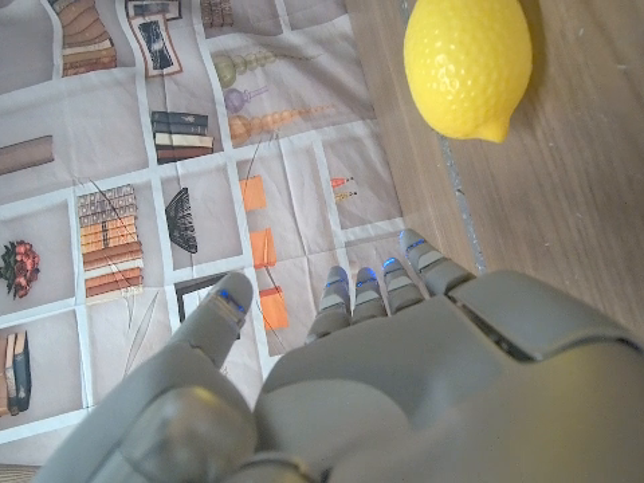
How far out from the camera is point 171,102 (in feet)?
1.98

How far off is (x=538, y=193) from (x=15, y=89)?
0.89 metres

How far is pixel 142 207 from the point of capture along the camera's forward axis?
57.1 centimetres

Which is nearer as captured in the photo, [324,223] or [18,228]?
[324,223]

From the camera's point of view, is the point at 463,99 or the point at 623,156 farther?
the point at 463,99

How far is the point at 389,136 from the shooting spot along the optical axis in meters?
0.48

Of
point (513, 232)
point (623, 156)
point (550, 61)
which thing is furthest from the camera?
point (513, 232)

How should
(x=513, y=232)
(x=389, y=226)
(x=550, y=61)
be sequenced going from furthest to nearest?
(x=389, y=226) → (x=513, y=232) → (x=550, y=61)

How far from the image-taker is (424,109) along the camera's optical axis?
15.9cm

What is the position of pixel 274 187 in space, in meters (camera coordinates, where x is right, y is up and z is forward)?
(-0.081, 0.088, 0.549)

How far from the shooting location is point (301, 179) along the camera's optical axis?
54.6 centimetres

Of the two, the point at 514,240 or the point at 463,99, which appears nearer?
the point at 463,99

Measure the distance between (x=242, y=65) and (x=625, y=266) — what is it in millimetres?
633

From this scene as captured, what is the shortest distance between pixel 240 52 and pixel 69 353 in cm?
56.6

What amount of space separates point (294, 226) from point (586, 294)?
43.8 centimetres

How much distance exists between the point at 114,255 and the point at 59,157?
209 mm

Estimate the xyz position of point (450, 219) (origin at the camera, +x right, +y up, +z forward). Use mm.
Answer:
(133, 21, 297)

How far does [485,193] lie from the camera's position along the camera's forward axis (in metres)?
0.21

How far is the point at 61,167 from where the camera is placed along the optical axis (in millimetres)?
606

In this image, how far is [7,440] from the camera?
0.53 m

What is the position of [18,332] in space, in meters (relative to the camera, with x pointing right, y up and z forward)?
(-0.504, -0.141, 0.559)

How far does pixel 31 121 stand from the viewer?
63.2 cm

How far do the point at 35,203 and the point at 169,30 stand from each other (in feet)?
1.25
